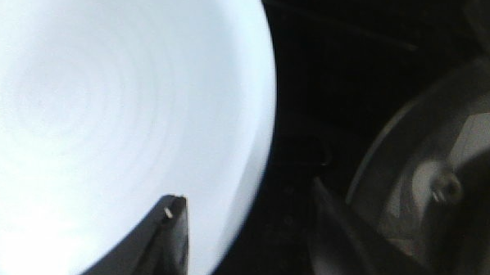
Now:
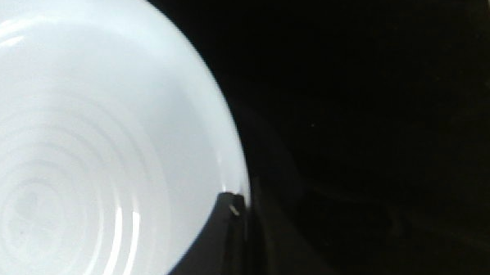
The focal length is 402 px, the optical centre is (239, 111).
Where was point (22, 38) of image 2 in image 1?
out of view
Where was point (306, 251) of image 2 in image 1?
on the gripper
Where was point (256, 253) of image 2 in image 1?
on the gripper
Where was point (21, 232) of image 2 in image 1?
out of view
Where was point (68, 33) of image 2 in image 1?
out of view
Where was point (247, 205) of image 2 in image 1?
on the gripper
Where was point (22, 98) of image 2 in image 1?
out of view
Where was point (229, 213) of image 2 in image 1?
on the gripper
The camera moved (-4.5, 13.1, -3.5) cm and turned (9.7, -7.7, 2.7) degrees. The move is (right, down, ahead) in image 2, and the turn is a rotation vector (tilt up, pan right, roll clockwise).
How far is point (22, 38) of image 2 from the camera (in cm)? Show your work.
Match in image 1: out of view, so can't triangulate
Depth ≈ 14.4 cm
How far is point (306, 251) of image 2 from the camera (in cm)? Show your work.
Match in image 1: it moves with the camera, so can't triangulate
Depth ≈ 8.1 cm
